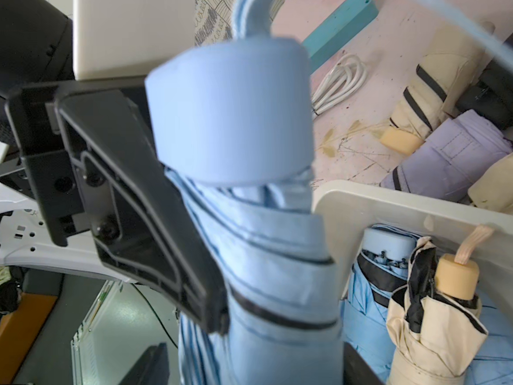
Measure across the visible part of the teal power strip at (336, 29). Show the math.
True size ≈ 5.6 cm
Endpoints: (326, 18), (347, 41)
Apparent size = sqrt((347 - 326)^2 + (41 - 18)^2) = 31 px
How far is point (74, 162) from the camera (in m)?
0.106
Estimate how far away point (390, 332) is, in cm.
27.6
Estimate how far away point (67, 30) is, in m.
0.159
